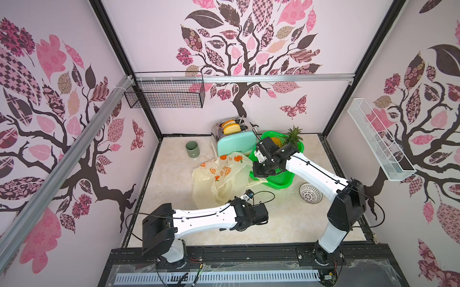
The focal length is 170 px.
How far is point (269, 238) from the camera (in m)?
0.809
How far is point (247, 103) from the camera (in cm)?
109.1
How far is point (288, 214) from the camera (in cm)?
89.1
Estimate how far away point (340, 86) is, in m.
1.017
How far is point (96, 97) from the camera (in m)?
0.707
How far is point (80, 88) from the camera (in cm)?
63.3
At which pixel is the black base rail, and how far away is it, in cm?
(230, 258), 76.3 cm
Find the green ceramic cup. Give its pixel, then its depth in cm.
(192, 147), 108.0 cm
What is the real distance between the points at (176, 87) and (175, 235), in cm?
78.6
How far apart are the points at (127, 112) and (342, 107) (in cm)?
121.3
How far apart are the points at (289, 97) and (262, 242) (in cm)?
81.7
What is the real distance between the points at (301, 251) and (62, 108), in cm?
106.0
